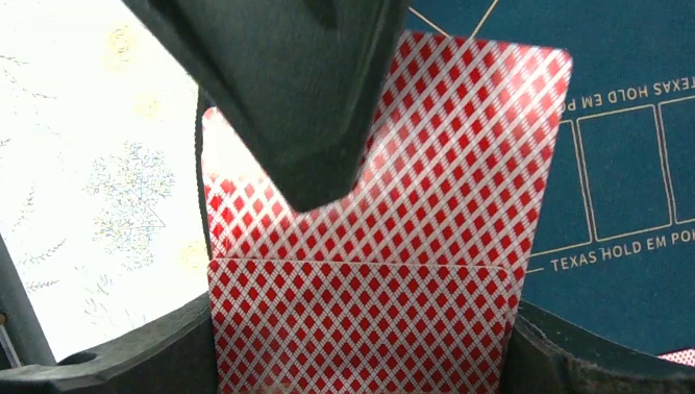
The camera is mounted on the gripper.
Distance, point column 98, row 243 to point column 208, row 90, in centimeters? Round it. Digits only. 27
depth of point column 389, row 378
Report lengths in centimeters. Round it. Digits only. 10
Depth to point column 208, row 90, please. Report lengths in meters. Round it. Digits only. 0.08
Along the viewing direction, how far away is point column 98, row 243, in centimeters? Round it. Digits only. 30
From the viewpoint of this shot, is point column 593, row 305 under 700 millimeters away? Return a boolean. True
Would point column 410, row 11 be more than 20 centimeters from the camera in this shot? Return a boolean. True
